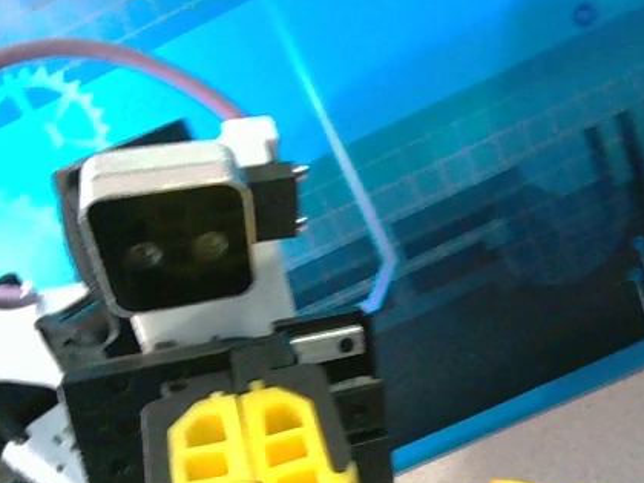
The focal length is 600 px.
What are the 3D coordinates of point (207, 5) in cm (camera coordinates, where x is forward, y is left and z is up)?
(70.4, 12.7, 26.4)

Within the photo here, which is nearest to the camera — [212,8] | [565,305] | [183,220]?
[183,220]

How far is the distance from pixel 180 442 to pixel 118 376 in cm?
3.6

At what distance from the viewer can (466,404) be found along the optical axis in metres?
0.82

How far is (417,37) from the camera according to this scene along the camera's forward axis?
712mm

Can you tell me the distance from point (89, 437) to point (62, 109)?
638 millimetres

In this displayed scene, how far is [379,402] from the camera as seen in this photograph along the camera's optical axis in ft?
0.68

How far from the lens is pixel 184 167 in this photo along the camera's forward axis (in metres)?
0.16

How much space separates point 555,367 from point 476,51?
1.427 feet

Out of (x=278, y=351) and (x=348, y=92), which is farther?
(x=348, y=92)

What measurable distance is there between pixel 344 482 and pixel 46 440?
1.360 feet

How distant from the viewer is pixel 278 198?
0.564 ft

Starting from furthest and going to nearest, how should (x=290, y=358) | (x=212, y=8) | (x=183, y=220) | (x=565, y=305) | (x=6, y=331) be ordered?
(x=565, y=305) → (x=212, y=8) → (x=6, y=331) → (x=290, y=358) → (x=183, y=220)

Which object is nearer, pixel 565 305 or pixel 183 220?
pixel 183 220

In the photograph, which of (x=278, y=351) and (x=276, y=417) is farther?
(x=278, y=351)

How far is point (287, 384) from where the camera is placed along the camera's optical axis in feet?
0.57

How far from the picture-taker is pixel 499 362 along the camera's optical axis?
2.641 feet

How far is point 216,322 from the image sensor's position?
8.26 inches

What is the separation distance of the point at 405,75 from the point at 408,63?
14 millimetres

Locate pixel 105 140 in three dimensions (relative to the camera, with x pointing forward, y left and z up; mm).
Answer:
(744, 257, 119)

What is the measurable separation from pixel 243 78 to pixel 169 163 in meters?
0.59

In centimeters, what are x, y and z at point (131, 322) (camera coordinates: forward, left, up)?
(28.4, 8.8, -3.8)

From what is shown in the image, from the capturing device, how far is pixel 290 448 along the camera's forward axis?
0.15 metres
